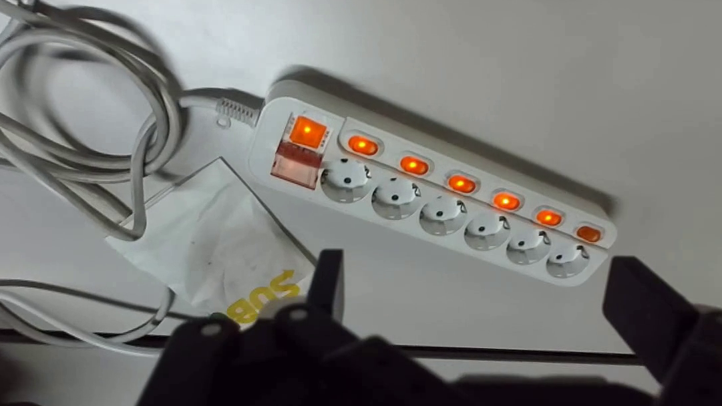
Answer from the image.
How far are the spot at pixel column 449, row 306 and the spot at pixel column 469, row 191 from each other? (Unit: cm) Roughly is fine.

17 centimetres

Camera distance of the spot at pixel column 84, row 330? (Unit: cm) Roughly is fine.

46 centimetres

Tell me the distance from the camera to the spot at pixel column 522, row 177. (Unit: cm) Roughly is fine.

40 centimetres

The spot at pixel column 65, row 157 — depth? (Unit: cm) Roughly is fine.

39 centimetres

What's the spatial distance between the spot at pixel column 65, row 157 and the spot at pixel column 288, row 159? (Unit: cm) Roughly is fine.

18 centimetres

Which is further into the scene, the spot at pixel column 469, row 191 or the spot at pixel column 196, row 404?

the spot at pixel column 469, row 191

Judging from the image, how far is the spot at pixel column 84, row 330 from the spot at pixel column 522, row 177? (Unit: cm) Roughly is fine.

41 centimetres

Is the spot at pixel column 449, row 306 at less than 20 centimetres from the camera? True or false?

false

